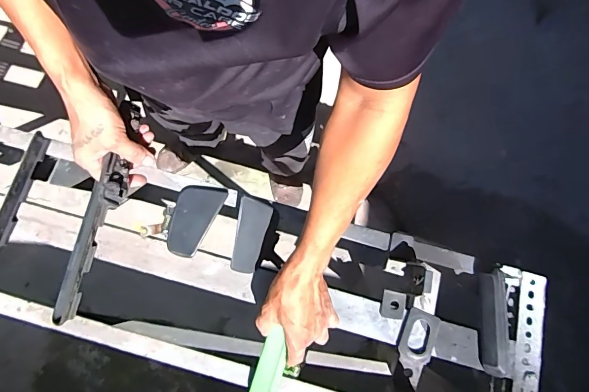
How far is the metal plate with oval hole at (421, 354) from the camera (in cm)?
54.8
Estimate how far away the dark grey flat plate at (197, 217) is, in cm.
58.2
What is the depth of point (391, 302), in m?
0.561
